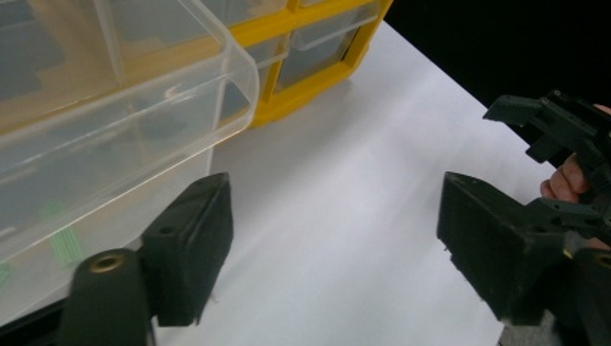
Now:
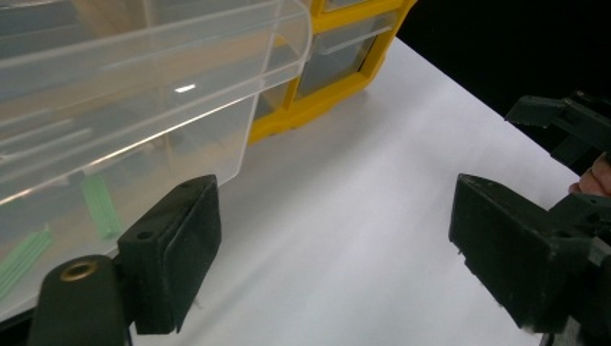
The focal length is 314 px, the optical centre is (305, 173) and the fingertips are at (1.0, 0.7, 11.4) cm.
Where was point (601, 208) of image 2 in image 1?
[564, 213]
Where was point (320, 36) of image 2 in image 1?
[298, 32]
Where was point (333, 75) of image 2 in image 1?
[316, 64]
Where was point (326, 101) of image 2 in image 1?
[307, 92]
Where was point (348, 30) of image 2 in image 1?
[328, 24]
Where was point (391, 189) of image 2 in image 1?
[371, 182]
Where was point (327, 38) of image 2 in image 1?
[306, 33]
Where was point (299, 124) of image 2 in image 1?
[279, 117]
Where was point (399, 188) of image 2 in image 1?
[380, 181]
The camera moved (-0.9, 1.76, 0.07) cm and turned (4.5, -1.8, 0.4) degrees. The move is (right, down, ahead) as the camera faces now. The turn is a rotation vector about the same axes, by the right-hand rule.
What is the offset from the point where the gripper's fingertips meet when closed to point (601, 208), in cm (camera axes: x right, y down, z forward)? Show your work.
In image 1: (564, 213)
Lens distortion: small
Without the rotation = (564, 213) rotated by (-4.5, 1.8, -0.4) degrees = (585, 238)
Parallax in y = 238 - 208 = 30 px
Pixels from centre = 238 - 173 = 65 px
Depth = (focal length * move down - pixels from centre * move ahead) / parallax = (314 * 1.76 - 65 * 0.07) / 30 = (552.64 - 4.55) / 30 = 548.09 / 30 = 18.3 cm
Right of the camera ~ 17.4 cm
Down from the camera ~ 2.1 cm
Offset = (right, down, depth) - fingertips = (17.4, 2.1, 18.3) - (1.0, 0.7, 11.4) = (16.4, 1.4, 6.9) cm
Would the fingertips close on that exact spot? no
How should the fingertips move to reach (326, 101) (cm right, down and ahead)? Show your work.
In image 1: (307, 92)
Lens distortion: small
Without the rotation = (307, 92) rotated by (-4.5, 1.8, -0.4) degrees = (316, 118)
Parallax in y = 118 - 101 = 17 px
Pixels from centre = 118 - 173 = -55 px
Depth = (focal length * move down - pixels from centre * move ahead) / parallax = (314 * 1.76 - (-55) * 0.07) / 17 = (552.64 - (-3.85)) / 17 = 556.49 / 17 = 32.7 cm
Right of the camera = (x - centre x) * depth / focal length = (326 - 305) * 32.7 / 314 = 2.2 cm
Down from the camera = (y - centre y) * depth / focal length = (101 - 173) * 32.7 / 314 = -7.5 cm
Offset = (right, down, depth) - fingertips = (2.2, -7.5, 32.7) - (1.0, 0.7, 11.4) = (1.2, -8.2, 21.3) cm
Would the fingertips close on that exact spot? no
